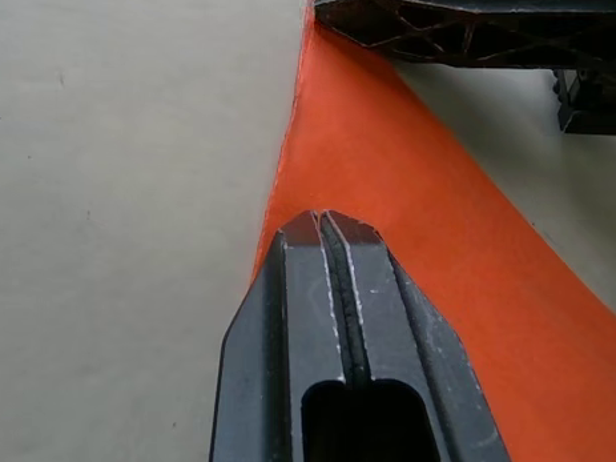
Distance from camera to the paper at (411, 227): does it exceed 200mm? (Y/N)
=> N
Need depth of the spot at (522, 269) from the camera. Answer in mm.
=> 120mm
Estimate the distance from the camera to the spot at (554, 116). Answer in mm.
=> 158mm
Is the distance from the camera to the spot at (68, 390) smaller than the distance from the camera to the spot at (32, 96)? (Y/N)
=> Y
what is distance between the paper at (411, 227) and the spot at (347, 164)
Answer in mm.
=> 19mm
